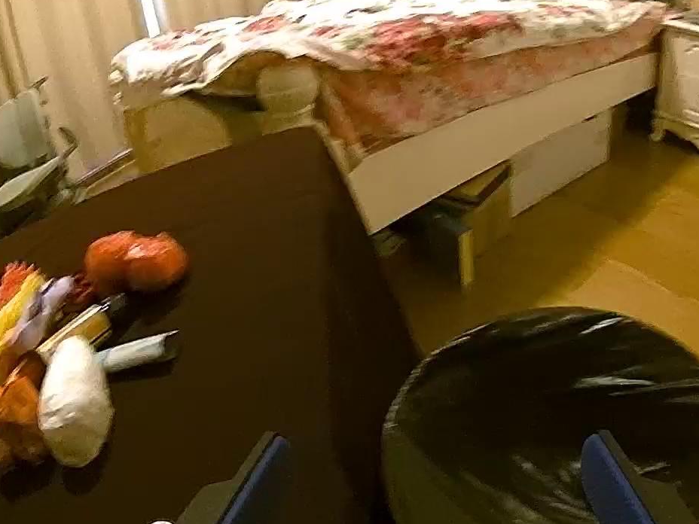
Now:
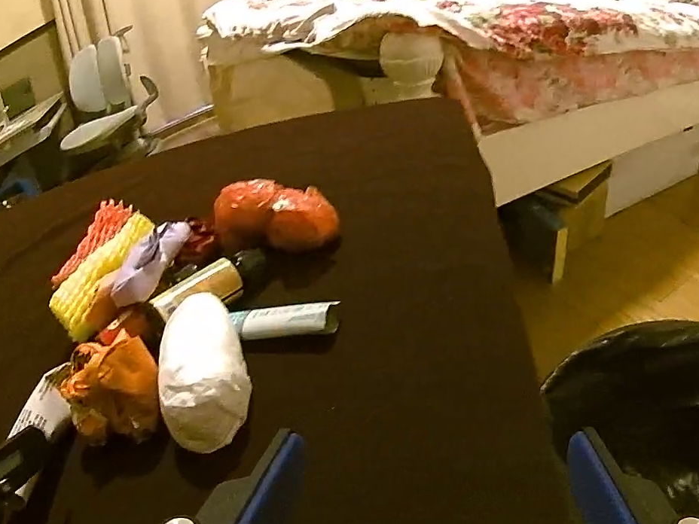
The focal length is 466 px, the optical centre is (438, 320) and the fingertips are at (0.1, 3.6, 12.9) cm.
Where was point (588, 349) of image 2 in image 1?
[449, 346]
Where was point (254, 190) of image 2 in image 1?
[115, 243]
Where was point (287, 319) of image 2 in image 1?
[135, 351]
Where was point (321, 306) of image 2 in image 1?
[160, 336]
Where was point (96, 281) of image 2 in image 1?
[2, 336]
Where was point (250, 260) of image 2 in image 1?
[115, 303]
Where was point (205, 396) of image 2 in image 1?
[68, 418]
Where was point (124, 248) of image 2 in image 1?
[22, 305]
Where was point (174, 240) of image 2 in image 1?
[58, 293]
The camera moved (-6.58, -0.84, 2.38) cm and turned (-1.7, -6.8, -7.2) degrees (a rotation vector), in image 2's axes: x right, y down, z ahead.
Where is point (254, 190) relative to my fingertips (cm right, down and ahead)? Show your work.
In image 1: (115, 243)
Lens distortion: too large to triangulate
Estimated depth ≈ 23.8 cm
Right of the camera ≈ -10.3 cm
Down from the camera ≈ -7.2 cm
Offset = (right, down, depth) − fingertips = (-10.3, -7.2, 23.8) − (0.1, 3.6, 12.9) = (-10.4, -10.8, 10.9) cm
Between the fingers? no
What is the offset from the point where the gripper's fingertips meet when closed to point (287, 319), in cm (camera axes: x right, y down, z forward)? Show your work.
In image 1: (135, 351)
Lens distortion: too large to triangulate
Estimated depth ≈ 20.0 cm
Right of the camera ≈ -6.8 cm
Down from the camera ≈ 0.0 cm
Offset = (right, down, depth) − fingertips = (-6.8, 0.0, 20.0) − (0.1, 3.6, 12.9) = (-6.9, -3.6, 7.1) cm
Between the fingers? no
